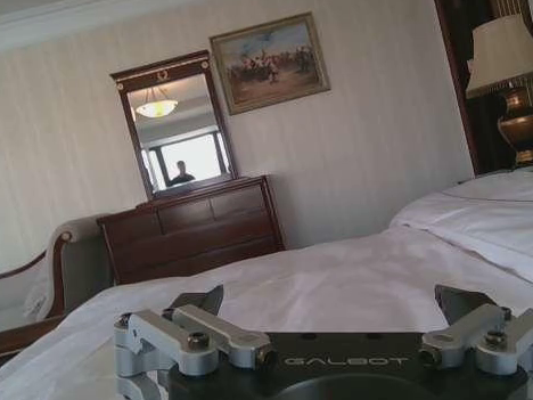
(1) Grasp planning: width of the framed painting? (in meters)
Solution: 0.78 m
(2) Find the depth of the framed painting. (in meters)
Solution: 3.34 m
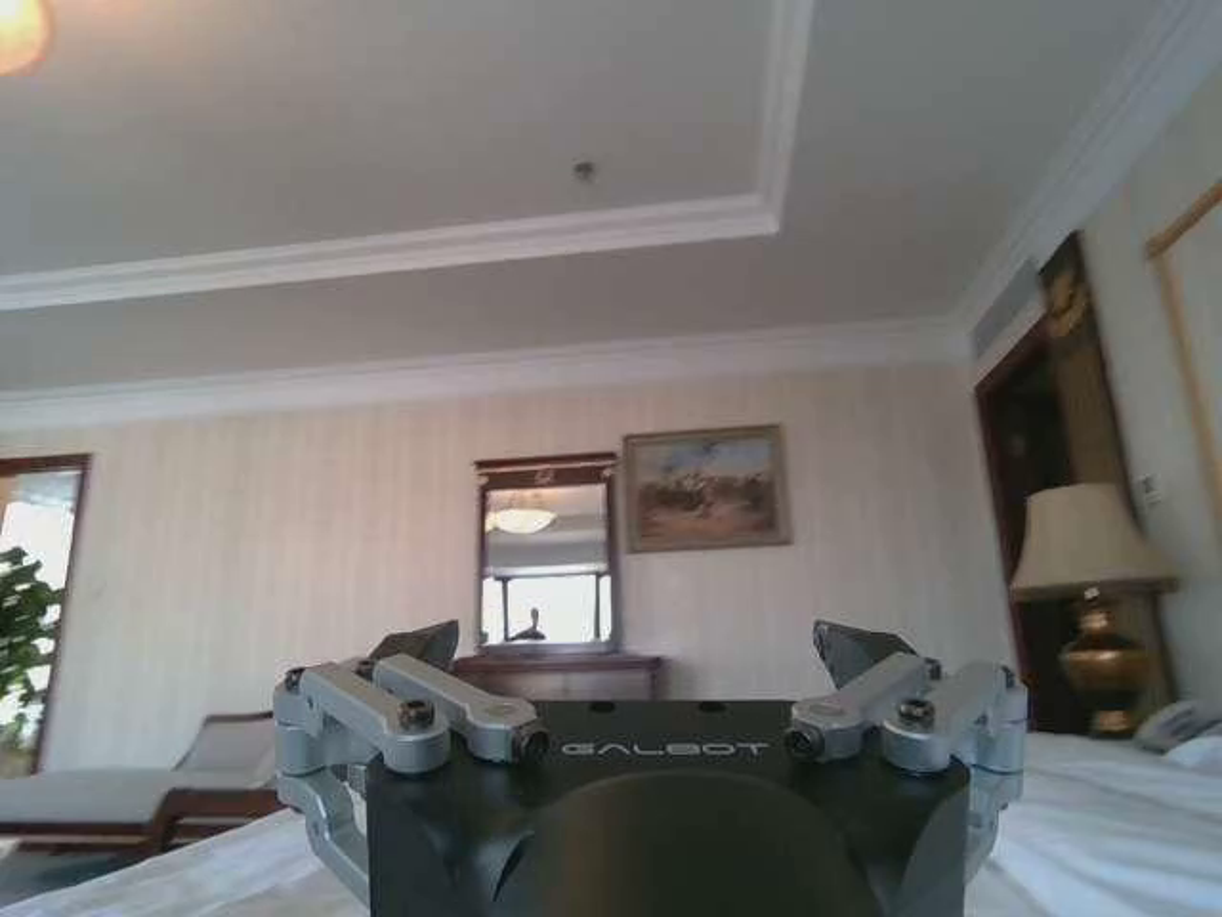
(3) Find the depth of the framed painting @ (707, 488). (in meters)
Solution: 3.68 m
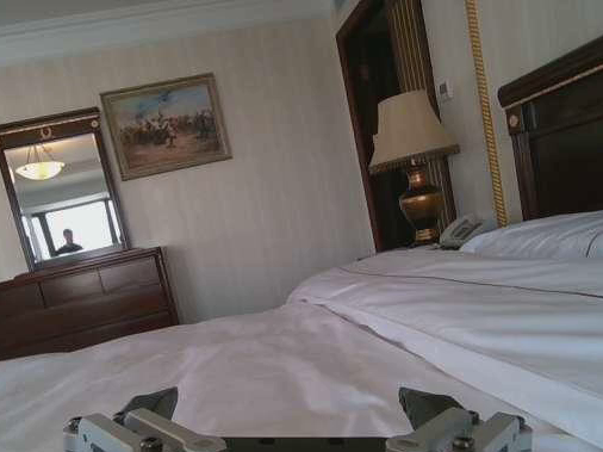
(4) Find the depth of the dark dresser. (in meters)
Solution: 2.84 m
